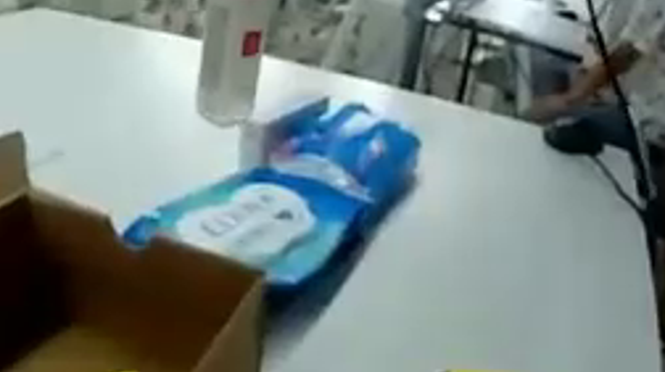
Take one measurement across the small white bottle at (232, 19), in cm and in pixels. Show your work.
True size ≈ 3.5 cm
Opposite edges: (204, 14), (266, 25)
Apparent size = √((266 − 204)² + (25 − 14)²) = 63 px
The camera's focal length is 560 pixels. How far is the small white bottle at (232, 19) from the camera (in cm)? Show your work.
Distance from the camera = focal length × true size / apparent size = 560 × 3.5 / 63 = 31.1 cm
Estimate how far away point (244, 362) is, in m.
0.249
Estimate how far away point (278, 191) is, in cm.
43.3
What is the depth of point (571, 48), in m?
0.856
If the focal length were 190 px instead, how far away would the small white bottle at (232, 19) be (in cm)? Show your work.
Distance from the camera = focal length × true size / apparent size = 190 × 3.5 / 63 = 10.6 cm
